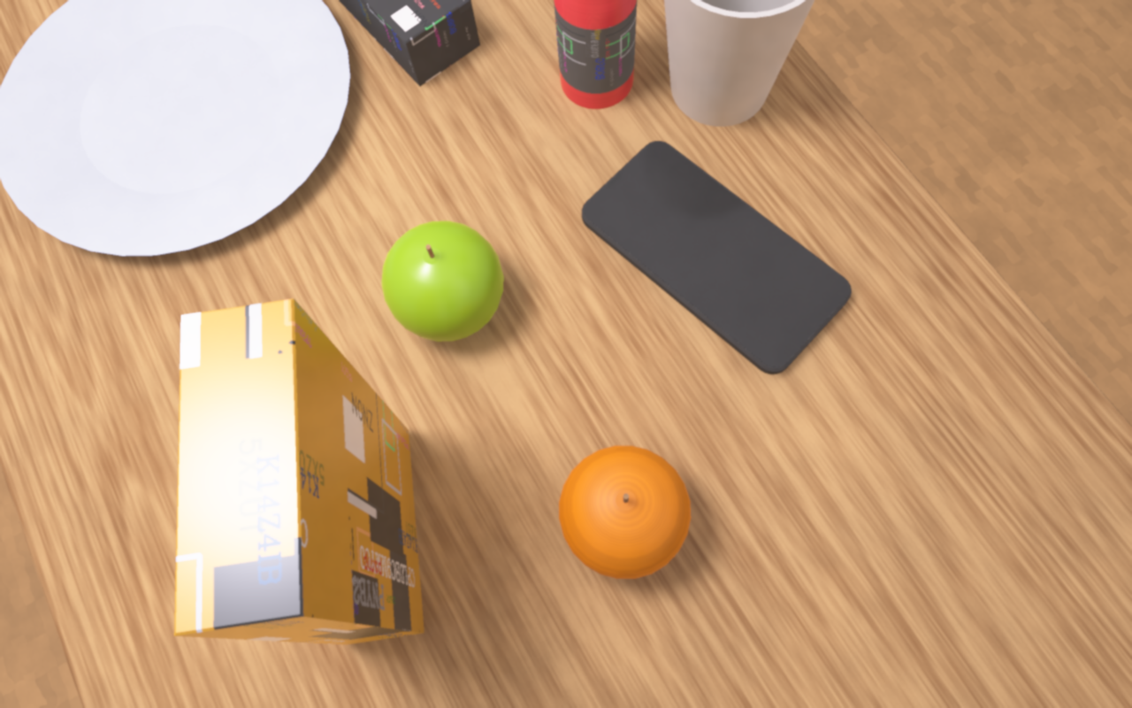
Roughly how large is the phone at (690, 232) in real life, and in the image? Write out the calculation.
Physical size ≈ 14.6 cm
Edges: (618, 172), (816, 336)
Apparent size = √((816 - 618)² + (336 - 172)²) = 257 px
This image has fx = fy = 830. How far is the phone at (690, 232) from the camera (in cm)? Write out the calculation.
Depth = focal length × physical size / apparent size = 830 × 14.6 / 257 = 47.2 cm
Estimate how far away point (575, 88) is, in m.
0.496
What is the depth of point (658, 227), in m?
0.470
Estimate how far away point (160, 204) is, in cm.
49.1
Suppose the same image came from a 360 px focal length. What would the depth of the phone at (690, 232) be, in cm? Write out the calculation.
Depth = focal length × physical size / apparent size = 360 × 14.6 / 257 = 20.5 cm
